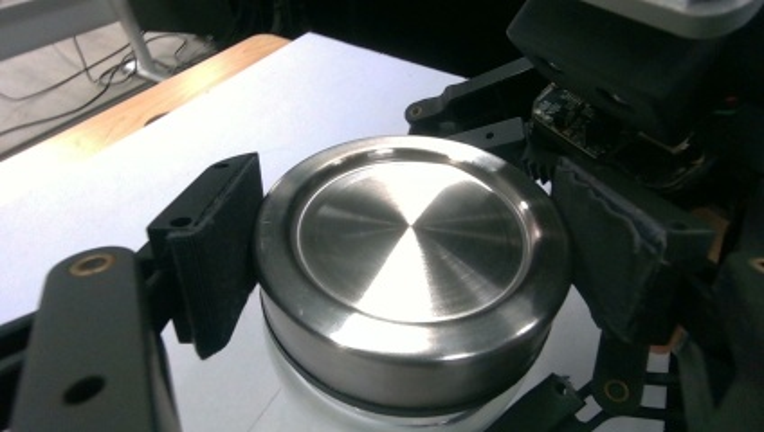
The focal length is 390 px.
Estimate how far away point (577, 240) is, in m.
0.093
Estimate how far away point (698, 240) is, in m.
0.068
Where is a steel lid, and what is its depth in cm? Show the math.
Location: (411, 240)
Opposite edges: (263, 290), (567, 258)
Size in pixels = √((567 - 263)² + (290 - 258)²) = 306 px
True size ≈ 6.6 cm
Depth = focal length · true size / size in pixels = 390 · 6.6 / 306 = 8.4 cm
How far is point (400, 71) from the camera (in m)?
0.507
